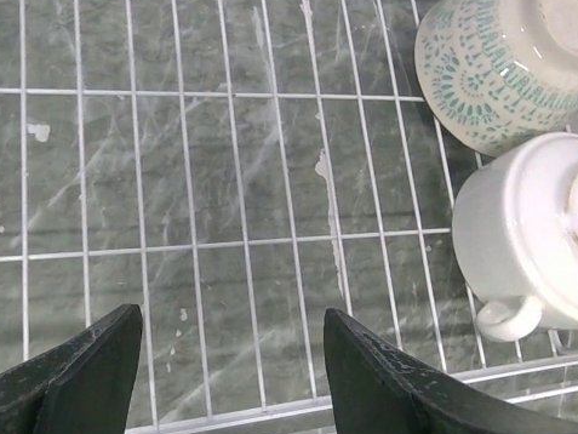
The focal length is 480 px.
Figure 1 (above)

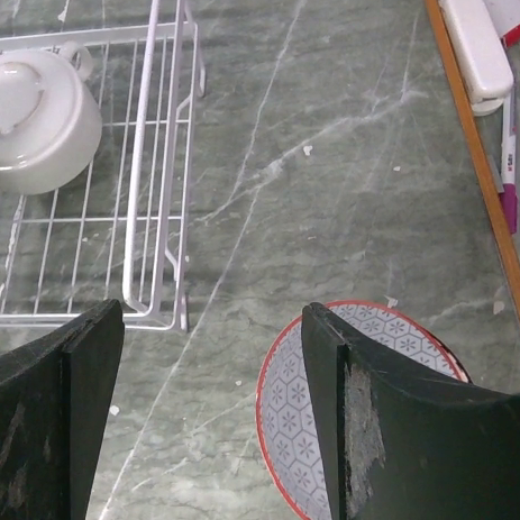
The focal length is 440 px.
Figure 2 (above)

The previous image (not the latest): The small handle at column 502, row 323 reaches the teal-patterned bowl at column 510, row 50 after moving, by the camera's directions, 0.011 meters right, 0.145 meters up and 0.011 meters forward.
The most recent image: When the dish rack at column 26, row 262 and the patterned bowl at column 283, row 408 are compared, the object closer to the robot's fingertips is the patterned bowl.
